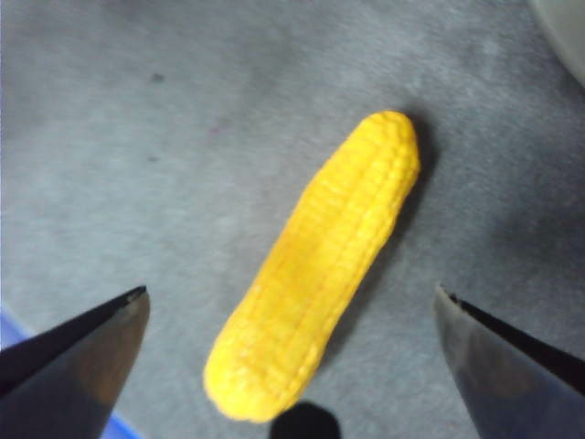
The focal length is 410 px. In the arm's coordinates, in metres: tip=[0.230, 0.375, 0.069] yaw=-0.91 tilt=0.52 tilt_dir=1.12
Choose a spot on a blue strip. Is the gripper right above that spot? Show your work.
Blue strip: pixel (13, 334)
Going straight down, the gripper lands at: (314, 291)
Error right in the image ~ -0.176 m
Error up in the image ~ -0.031 m
Image right, in the arm's axes = (cos(yaw), sin(yaw)) = (cos(-0.91), sin(-0.91)) = (0.614, -0.790)
Image up, in the arm's axes = (-sin(yaw), cos(yaw)) = (0.790, 0.614)
Move = error right * image right + error up * image up = -0.176 * (0.614, -0.790) + (-0.031) * (0.790, 0.614) = (-0.133, 0.120) m
New position = tip + move = (0.230, 0.375) + (-0.133, 0.120) = (0.097, 0.495) m
Length of the move = sqrt((-0.133)**2 + 0.120**2) = 0.179 m
Lined up (within 0.02 m)? 0.179 >= 0.02, so no
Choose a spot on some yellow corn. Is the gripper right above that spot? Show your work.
Yellow corn: pixel (267, 352)
Going straight down, the gripper lands at: (314, 291)
Error right in the image ~ -0.018 m
Error up in the image ~ -0.023 m
Image right, in the arm's axes = (cos(yaw), sin(yaw)) = (cos(-0.91), sin(-0.91)) = (0.614, -0.790)
Image up, in the arm's axes = (-sin(yaw), cos(yaw)) = (0.790, 0.614)
Move = error right * image right + error up * image up = -0.018 * (0.614, -0.790) + (-0.023) * (0.790, 0.614) = (-0.029, 0.000) m
New position = tip + move = (0.230, 0.375) + (-0.029, 0.000) = (0.201, 0.375) m
Length of the move = sqrt((-0.029)**2 + 0.000**2) = 0.029 m
Lined up (within 0.02 m)? 0.029 >= 0.02, so no
